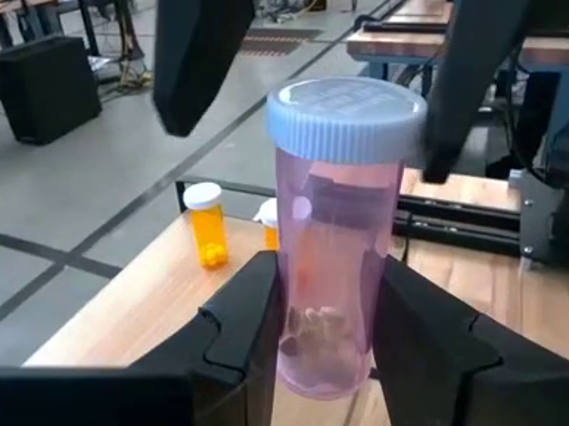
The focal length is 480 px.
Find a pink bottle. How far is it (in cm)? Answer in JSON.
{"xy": [345, 121], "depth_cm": 7.5}
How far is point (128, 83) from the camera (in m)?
3.781
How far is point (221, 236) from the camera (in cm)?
35.8
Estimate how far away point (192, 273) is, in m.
0.353
